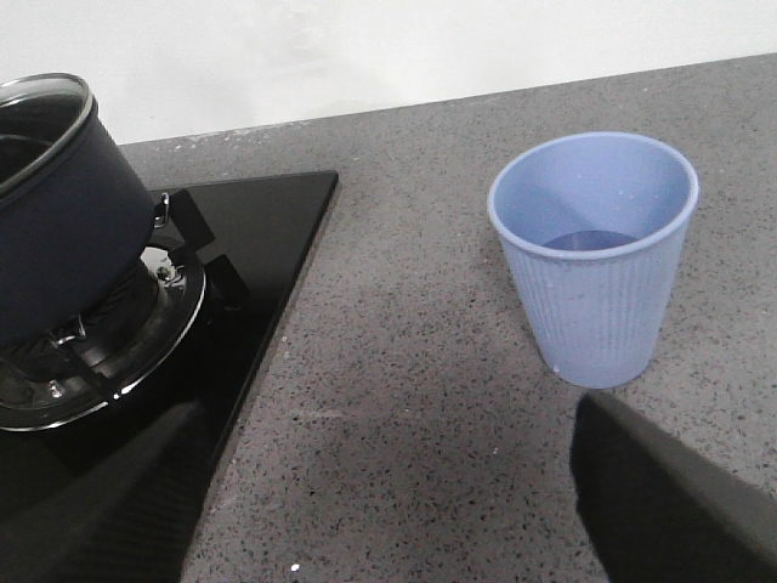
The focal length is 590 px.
Prompt: A speaker who always confuses left and right asks for 'the right one' of the metal-rimmed lid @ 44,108 and the pale-blue ribbed cup in this picture. Which do they actually want, the pale-blue ribbed cup or the metal-rimmed lid?
Response: the metal-rimmed lid

Prompt: If the pale-blue ribbed cup should be pushed toward the metal-rimmed lid, do the fingers go on its right or left side in the camera image?
Response: right

Prompt: If this photo were printed as a transparency, would the pot @ 77,209 appear on the left or right when viewed face-down?
Response: right

Prompt: If you crop this photo from the top edge downward, is the metal-rimmed lid the last of the two to be cut away, compared with the pale-blue ribbed cup?
Response: no

Prompt: Taking the top-left corner as the origin, which would have the maximum y pixel coordinate, the metal-rimmed lid or the pale-blue ribbed cup?
Response: the pale-blue ribbed cup

